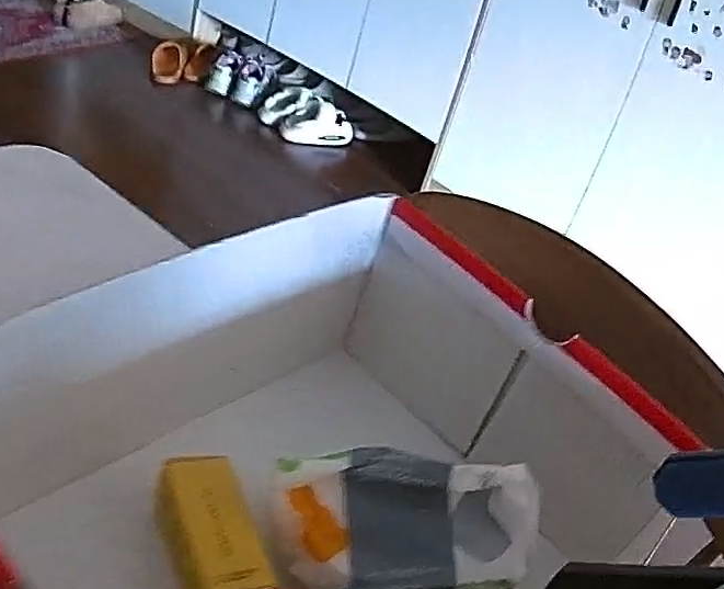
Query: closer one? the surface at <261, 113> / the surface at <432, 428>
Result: the surface at <432, 428>
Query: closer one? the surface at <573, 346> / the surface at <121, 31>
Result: the surface at <573, 346>
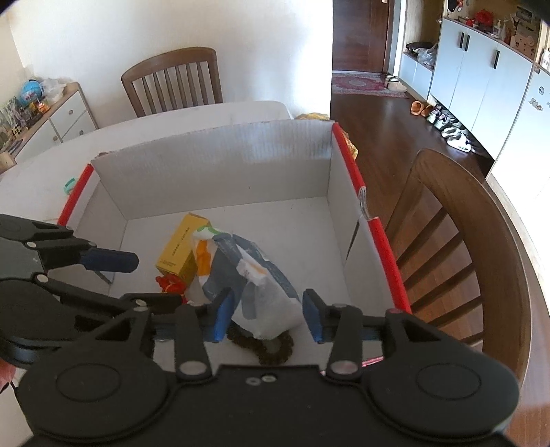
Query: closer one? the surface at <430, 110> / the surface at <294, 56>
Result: the surface at <294, 56>
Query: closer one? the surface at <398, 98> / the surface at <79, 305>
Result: the surface at <79, 305>
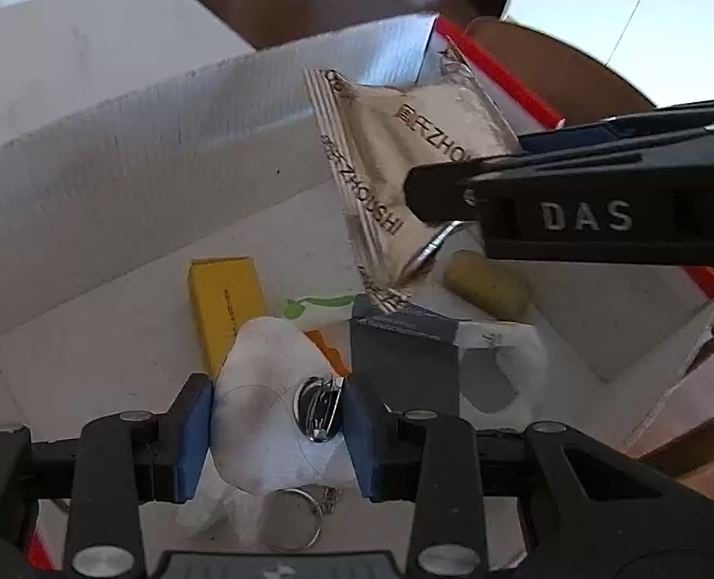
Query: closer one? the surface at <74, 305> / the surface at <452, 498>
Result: the surface at <452, 498>
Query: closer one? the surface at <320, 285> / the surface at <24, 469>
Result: the surface at <24, 469>
